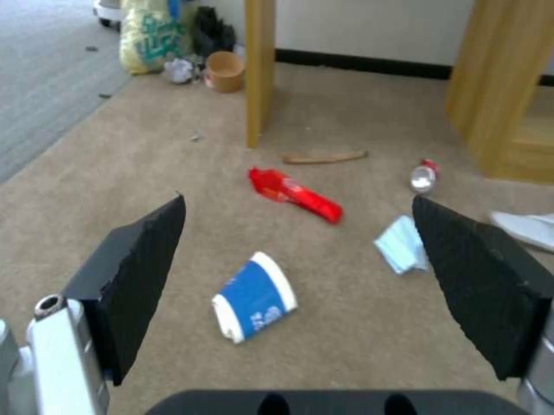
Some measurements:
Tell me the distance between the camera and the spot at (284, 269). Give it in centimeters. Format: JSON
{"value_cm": 53.6}
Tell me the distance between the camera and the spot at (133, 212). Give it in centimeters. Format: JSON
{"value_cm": 62.1}
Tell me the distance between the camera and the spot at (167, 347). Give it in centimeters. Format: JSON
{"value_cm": 43.0}
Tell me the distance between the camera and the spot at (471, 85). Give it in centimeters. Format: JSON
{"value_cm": 86.9}
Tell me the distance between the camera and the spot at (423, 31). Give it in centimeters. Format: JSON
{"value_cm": 118.7}
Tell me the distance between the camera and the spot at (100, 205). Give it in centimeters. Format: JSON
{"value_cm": 63.2}
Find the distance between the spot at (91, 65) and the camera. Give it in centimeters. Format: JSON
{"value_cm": 120.8}
